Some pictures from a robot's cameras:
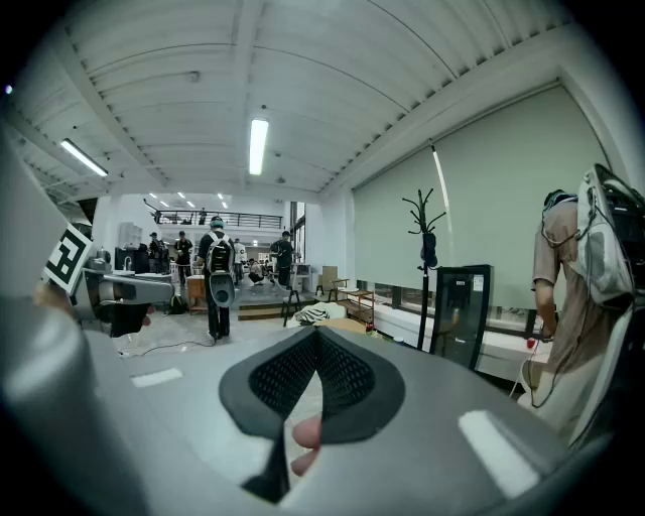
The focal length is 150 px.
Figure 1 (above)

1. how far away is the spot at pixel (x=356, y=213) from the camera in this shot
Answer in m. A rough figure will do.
2.7 m.
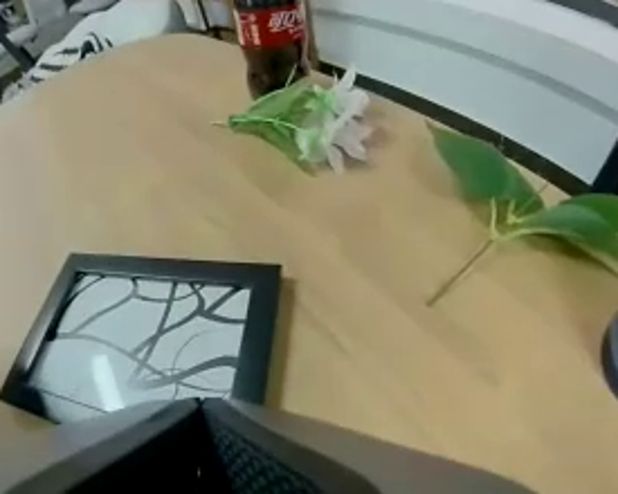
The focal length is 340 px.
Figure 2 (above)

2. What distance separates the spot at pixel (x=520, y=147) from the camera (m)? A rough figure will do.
0.8 m.
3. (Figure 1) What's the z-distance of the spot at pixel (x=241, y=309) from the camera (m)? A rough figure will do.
2.6 m.
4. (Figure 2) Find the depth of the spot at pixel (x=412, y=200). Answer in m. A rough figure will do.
0.2 m.
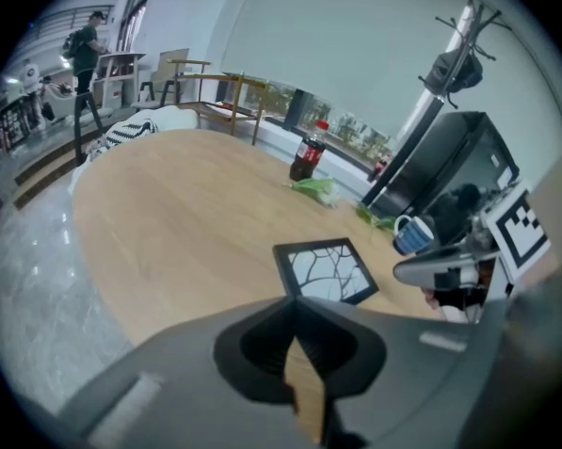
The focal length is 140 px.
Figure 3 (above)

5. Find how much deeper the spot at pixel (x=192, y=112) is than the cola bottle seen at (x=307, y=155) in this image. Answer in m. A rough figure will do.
0.3 m.
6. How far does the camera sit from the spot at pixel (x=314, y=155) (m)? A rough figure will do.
0.3 m.
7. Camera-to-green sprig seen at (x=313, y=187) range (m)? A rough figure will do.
0.3 m.
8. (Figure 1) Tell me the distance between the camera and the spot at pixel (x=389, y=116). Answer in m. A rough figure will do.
1.4 m.
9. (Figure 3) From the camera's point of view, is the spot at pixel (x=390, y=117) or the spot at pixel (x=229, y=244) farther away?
The spot at pixel (x=390, y=117).
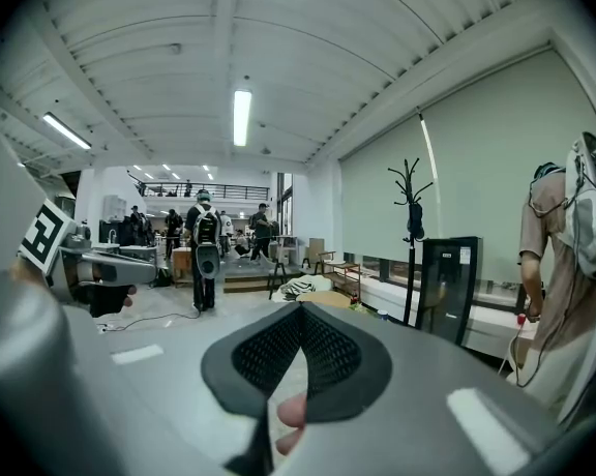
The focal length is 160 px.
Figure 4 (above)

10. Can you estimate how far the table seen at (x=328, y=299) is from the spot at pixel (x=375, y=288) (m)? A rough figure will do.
0.8 m.
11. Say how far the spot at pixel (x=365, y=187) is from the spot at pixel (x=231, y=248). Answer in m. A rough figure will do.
4.9 m.
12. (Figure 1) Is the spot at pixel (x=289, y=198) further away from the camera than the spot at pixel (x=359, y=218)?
Yep.
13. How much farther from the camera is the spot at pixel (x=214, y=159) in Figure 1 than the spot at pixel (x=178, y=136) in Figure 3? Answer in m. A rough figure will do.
1.6 m.
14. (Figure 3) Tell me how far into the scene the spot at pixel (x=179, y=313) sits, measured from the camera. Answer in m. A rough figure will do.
0.1 m.
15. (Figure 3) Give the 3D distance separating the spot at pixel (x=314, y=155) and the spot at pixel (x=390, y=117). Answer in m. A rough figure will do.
0.9 m.
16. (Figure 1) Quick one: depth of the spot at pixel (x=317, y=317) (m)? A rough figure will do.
2.0 m.
